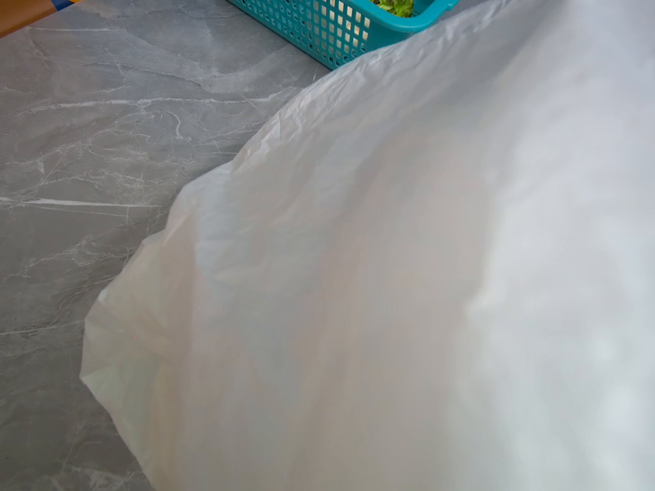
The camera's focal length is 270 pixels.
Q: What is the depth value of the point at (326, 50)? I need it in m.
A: 0.338
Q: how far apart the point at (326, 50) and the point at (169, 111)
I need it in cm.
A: 20.4
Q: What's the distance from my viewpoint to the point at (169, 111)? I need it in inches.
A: 12.3
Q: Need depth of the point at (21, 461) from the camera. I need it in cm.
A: 19.4
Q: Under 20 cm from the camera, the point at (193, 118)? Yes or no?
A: no
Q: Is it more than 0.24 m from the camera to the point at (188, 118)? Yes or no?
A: yes
